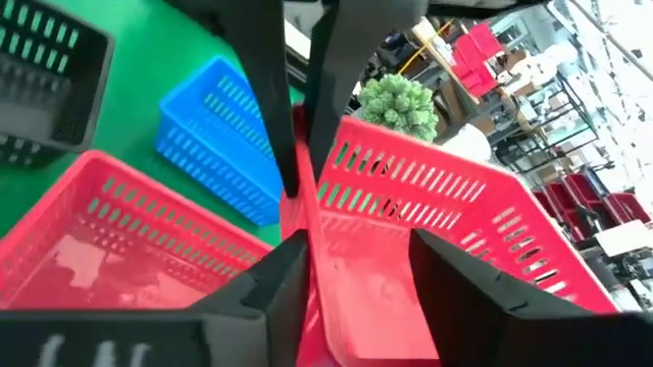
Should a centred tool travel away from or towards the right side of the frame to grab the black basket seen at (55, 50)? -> away from
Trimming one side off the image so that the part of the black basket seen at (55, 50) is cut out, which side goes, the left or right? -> left
